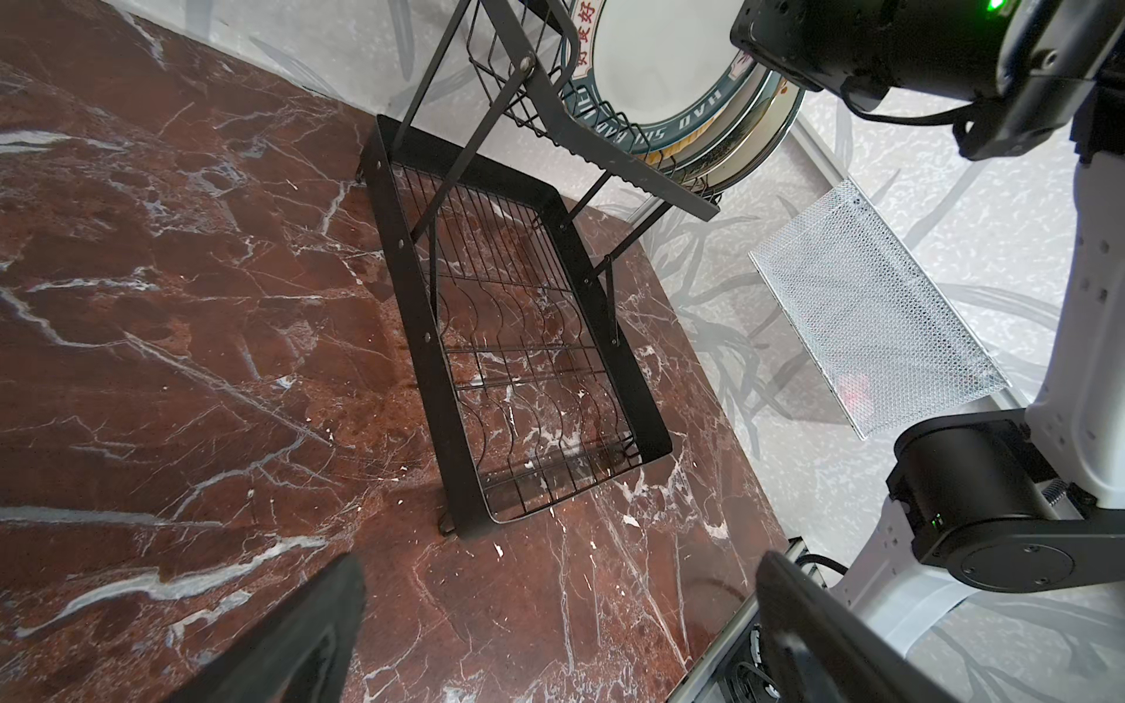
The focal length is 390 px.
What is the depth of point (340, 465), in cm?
30.1
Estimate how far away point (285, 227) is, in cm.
36.5
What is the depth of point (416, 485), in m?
0.332
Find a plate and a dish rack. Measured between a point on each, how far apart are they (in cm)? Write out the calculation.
Plate: at (771, 130), depth: about 35.8 cm
Dish rack: at (545, 418), depth: about 46.6 cm
Offset in the image plane: about 33.6 cm
Depth offset = 46.6 - 35.8 = 10.8 cm
Straight-line distance = sqrt(offset in the image plane^2 + depth offset^2) = sqrt(33.6^2 + 10.8^2) = 35.3 cm
